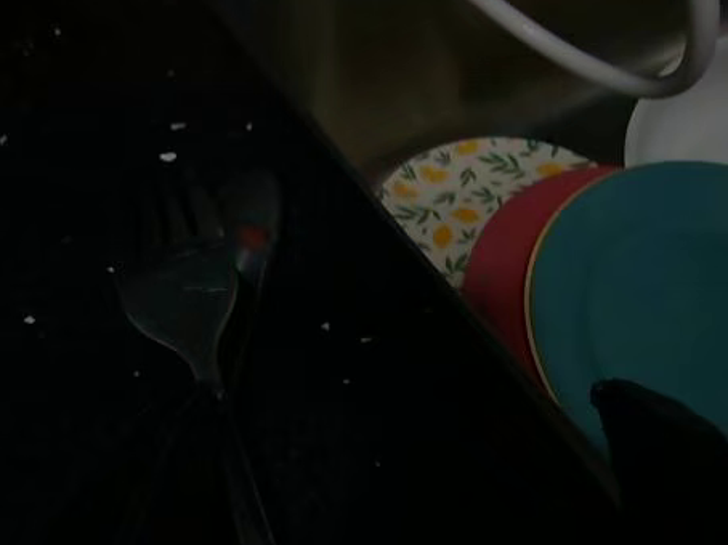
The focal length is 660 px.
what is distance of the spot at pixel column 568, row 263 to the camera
37 cm
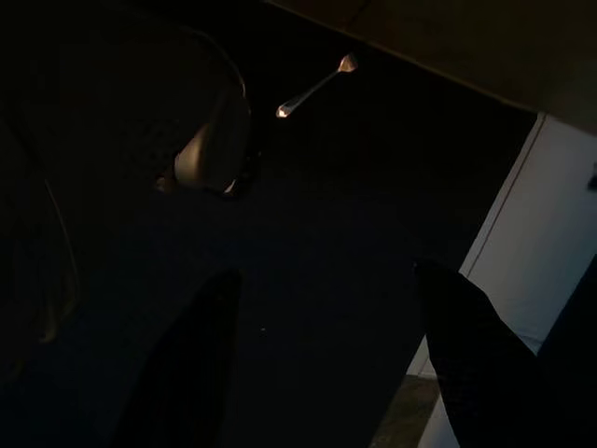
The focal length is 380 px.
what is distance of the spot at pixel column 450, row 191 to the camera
61 cm
